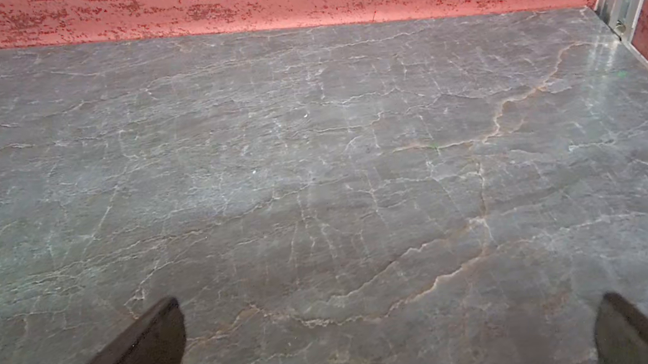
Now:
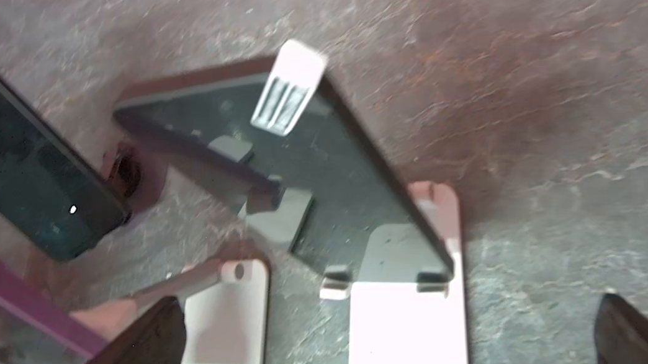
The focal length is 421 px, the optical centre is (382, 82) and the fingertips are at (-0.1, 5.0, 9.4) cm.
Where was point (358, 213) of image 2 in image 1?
out of view
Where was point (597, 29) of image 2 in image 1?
[354, 323]
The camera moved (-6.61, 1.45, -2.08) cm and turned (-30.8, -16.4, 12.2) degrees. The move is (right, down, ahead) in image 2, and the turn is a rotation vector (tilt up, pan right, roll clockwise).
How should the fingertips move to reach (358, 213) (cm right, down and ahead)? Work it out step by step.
In image 1: out of view, so can't triangulate
Estimated depth ≈ 15.2 cm
Right of the camera ≈ -0.9 cm
Down from the camera ≈ 4.4 cm
Offset = (right, down, depth) - fingertips = (-0.9, 4.4, 15.2) - (-0.1, 5.0, 9.4) = (-0.8, -0.6, 5.8) cm
Between the fingers? no
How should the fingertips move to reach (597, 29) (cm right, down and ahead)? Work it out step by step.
In image 1: (354, 323)
Lens distortion: small
Without the rotation = (354, 323) rotated by (30.8, 16.4, -12.2) degrees = (498, 66)
Parallax in x = 498 - 597 = -99 px
Pixels from centre = 498 - 382 = 116 px
Depth = (focal length * move right - pixels from centre * move ahead) / parallax = (421 * (-6.61) - 116 * (-2.08)) / (-99) = (-2782.81 - (-241.28)) / (-99) = -2541.53 / (-99) = 25.7 cm
Right of the camera ≈ 13.2 cm
Down from the camera ≈ -3.1 cm
Offset = (right, down, depth) - fingertips = (13.2, -3.1, 25.7) - (-0.1, 5.0, 9.4) = (13.3, -8.1, 16.3) cm
Between the fingers? no
